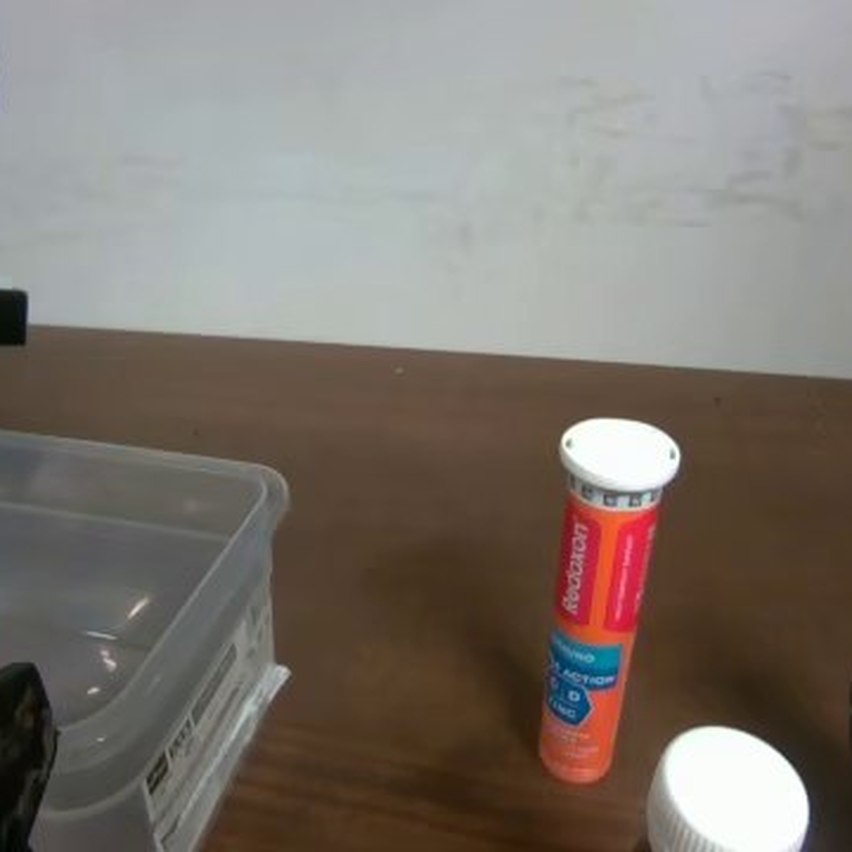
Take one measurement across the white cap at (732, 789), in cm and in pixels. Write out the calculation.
True size ≈ 3.0 cm
Edge pixels: (652, 789), (803, 789)
Size in pixels = 803 - 652 = 151 px
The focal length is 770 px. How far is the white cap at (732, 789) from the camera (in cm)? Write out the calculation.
Depth = focal length * true size / size in pixels = 770 * 3.0 / 151 = 15.3 cm
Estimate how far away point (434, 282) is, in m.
0.60
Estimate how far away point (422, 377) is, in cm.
58.2
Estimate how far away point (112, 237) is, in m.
0.62
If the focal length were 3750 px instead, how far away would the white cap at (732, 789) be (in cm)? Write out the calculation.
Depth = focal length * true size / size in pixels = 3750 * 3.0 / 151 = 74.5 cm
